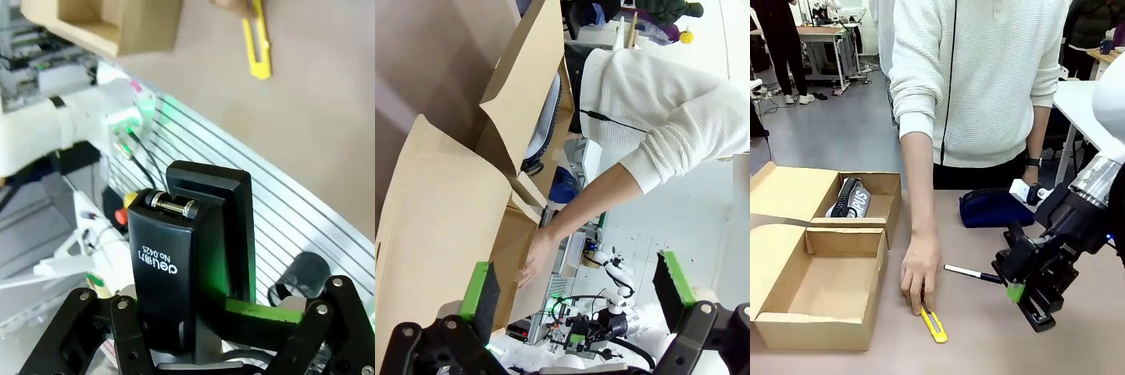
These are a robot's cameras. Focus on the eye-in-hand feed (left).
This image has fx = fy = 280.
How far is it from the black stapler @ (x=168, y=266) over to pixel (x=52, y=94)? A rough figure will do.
Approx. 2198 mm

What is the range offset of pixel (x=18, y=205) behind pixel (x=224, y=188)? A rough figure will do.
Approx. 3523 mm

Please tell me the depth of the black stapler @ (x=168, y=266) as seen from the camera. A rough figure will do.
Approx. 90 mm

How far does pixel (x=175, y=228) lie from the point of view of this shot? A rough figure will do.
Approx. 85 mm

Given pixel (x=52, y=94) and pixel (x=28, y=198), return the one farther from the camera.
Pixel (x=28, y=198)

